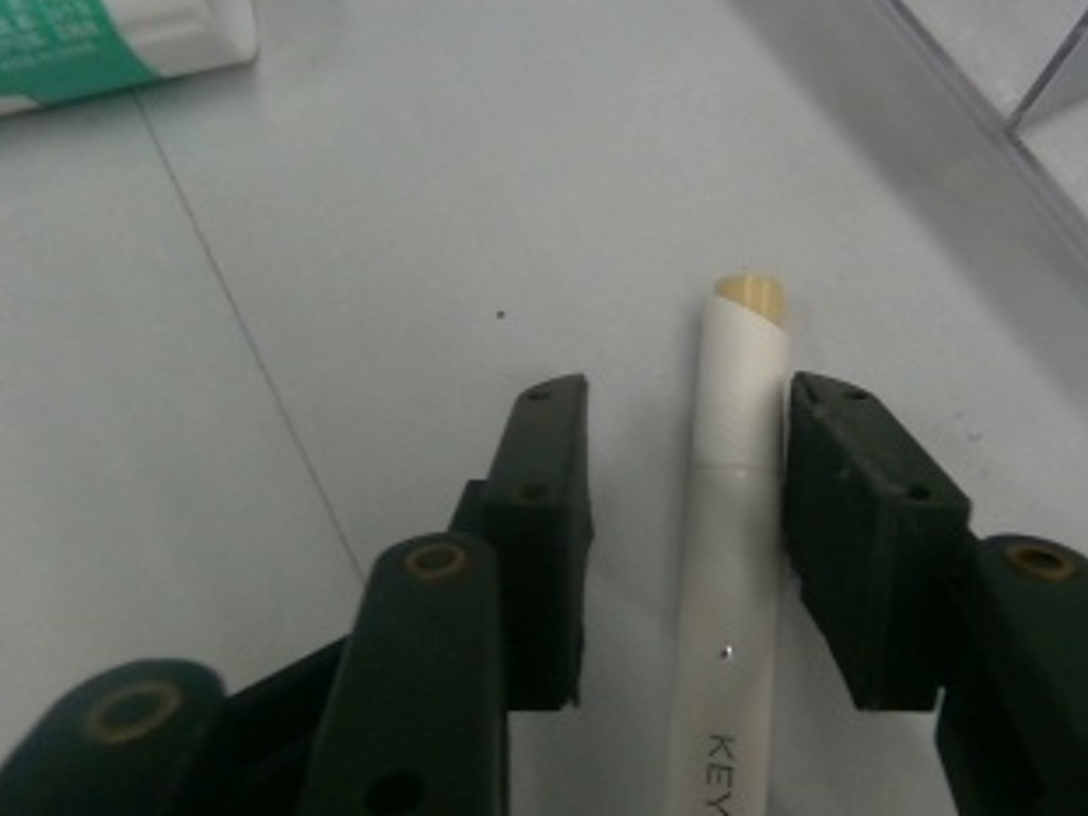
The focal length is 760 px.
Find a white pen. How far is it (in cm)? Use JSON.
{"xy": [732, 551], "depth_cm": 9.9}
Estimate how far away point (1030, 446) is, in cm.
11.1
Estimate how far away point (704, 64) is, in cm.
13.1
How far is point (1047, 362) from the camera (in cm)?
11.4
